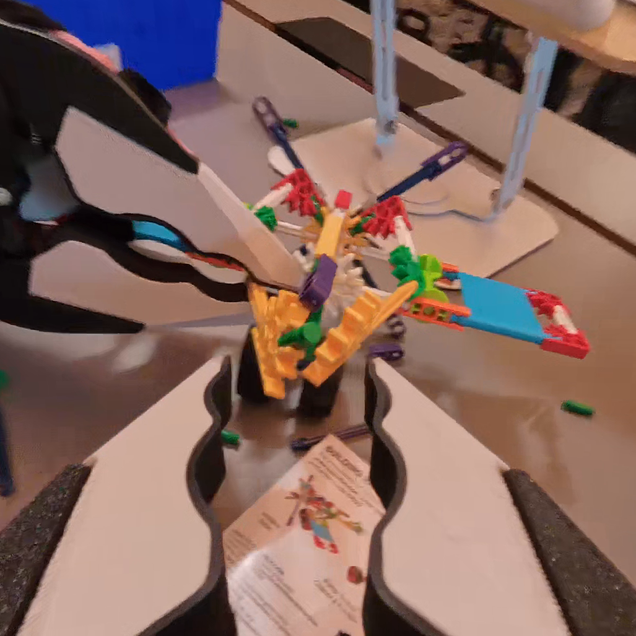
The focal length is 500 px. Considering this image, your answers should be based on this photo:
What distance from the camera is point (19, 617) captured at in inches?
2.29

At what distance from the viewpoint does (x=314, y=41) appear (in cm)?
70.6

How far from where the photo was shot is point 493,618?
0.199 ft

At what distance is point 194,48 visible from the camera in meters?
0.547

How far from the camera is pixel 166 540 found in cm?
7.1

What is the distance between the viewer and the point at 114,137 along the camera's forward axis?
0.549 feet

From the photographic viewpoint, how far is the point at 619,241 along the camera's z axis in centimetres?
46.8

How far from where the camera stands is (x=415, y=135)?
54.6 centimetres
